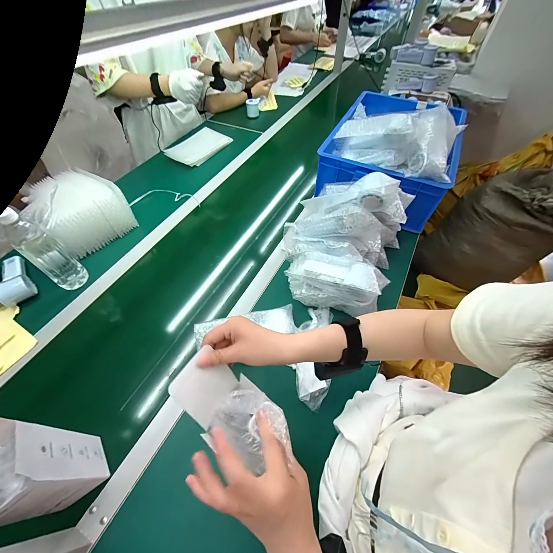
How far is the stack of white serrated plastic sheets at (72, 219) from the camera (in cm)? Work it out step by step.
Opposite edges: (40, 228), (116, 184)
Real size ≈ 23.8 cm
Size in the image = √((116 − 40)² + (228 − 184)²) = 88 px
Focal length ≈ 260 px
Depth = focal length × real size / size in the image = 260 × 23.8 / 88 = 70.3 cm
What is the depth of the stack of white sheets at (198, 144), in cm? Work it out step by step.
Opposite edges: (163, 151), (232, 139)
Real size ≈ 27.0 cm
Size in the image = √((232 − 163)² + (151 − 139)²) = 70 px
Depth = focal length × real size / size in the image = 260 × 27.0 / 70 = 100.3 cm
